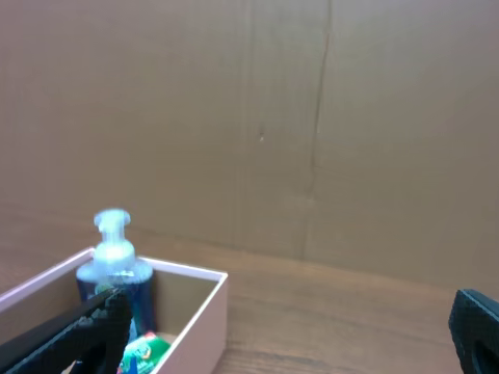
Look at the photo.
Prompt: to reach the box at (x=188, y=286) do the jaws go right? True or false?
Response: false

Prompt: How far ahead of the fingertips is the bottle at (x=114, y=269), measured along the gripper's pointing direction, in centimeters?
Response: 22.4 centimeters

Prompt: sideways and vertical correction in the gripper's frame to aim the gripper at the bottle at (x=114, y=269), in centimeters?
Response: left by 19.0 centimeters and down by 16.6 centimeters

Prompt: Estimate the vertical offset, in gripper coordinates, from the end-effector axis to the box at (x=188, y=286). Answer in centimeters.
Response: down by 20.9 centimeters

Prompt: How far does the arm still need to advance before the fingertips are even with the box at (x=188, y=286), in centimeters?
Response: 24.8 centimeters

